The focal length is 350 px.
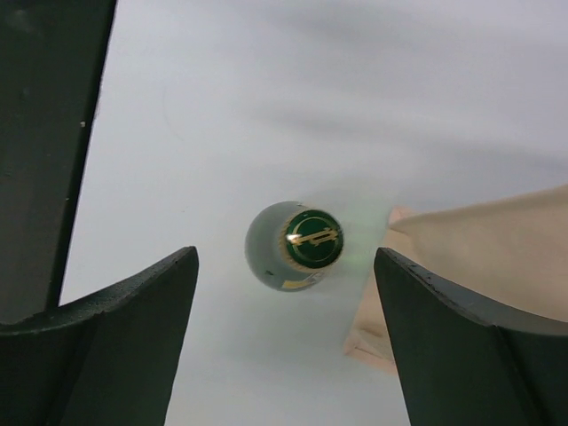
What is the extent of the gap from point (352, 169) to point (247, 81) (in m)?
0.137

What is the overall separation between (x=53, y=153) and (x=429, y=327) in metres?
0.350

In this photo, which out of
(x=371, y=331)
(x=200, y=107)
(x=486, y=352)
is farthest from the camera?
(x=200, y=107)

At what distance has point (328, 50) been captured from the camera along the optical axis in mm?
354

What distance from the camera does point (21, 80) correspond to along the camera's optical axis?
12.76 inches

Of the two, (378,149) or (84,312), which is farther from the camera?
(378,149)

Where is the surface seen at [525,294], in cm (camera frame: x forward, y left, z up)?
(17.0, -11.8, -3.9)

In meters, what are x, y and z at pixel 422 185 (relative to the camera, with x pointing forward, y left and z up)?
(0.342, -0.133, 0.030)

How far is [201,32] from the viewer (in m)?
0.347

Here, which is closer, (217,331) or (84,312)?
(84,312)

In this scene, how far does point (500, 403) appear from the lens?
66 millimetres

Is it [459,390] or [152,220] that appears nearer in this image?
[459,390]

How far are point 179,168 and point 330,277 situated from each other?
0.574 feet

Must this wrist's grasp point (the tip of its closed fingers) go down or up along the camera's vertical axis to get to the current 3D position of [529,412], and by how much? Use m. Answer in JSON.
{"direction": "down", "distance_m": 0.018}

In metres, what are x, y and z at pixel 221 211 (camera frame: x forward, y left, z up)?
(0.325, 0.062, 0.003)

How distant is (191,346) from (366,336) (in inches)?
6.09

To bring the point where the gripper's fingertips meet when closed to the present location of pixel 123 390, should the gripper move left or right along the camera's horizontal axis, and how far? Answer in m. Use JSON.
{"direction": "left", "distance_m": 0.039}

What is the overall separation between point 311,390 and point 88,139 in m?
0.310

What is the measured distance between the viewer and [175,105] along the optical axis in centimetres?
33.5

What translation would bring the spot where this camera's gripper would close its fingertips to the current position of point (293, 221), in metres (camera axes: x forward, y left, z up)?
(-0.006, -0.003, 0.014)

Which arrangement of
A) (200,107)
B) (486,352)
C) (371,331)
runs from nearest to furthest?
(486,352) → (371,331) → (200,107)

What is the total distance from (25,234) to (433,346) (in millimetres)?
348

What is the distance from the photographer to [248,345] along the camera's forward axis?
31.0cm

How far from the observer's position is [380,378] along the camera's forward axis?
314 millimetres

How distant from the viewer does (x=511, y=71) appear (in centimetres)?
36.5

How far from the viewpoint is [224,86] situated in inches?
13.43

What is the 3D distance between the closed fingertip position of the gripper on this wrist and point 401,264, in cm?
5.0
